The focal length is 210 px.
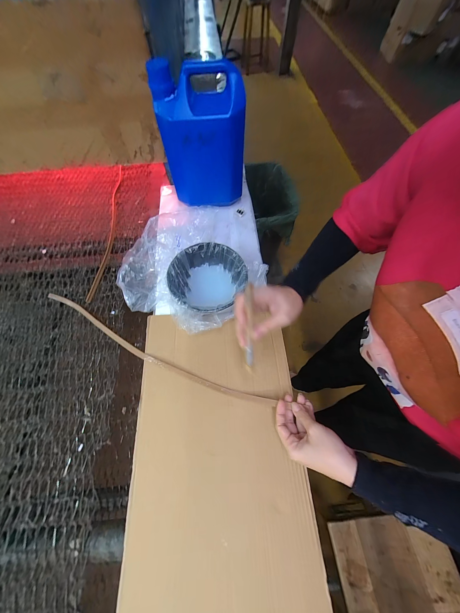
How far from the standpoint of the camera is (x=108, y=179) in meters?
0.729

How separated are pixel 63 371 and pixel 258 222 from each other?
2.776 ft

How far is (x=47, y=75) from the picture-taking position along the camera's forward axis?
407 mm

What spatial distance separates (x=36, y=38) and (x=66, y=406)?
679 millimetres

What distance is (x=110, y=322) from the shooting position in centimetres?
49.0

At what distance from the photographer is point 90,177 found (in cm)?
74.0

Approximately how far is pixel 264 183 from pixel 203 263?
869 mm

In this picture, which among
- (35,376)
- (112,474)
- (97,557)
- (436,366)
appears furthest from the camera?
(112,474)

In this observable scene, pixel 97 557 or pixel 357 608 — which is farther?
pixel 357 608

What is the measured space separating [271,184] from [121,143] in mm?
782

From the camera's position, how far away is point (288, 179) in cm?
103.2

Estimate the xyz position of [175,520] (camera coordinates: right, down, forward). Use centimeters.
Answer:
(-8.5, 33.2, 31.9)

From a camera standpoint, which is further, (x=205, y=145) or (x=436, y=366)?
(x=205, y=145)

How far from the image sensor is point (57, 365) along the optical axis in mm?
453

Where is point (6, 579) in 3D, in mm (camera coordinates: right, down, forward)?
(-339, 414, 312)

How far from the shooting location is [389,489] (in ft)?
0.792

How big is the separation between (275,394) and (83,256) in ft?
2.012

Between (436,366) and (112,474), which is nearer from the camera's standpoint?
(436,366)

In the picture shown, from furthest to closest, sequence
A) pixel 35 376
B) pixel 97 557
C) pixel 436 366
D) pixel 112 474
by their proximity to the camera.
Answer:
pixel 112 474 → pixel 35 376 → pixel 97 557 → pixel 436 366

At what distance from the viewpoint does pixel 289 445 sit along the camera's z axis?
309mm

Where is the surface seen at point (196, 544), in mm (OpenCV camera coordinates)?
(-50, 357, 308)

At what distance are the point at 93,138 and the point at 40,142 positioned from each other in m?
0.122

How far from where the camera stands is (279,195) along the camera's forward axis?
40.75 inches
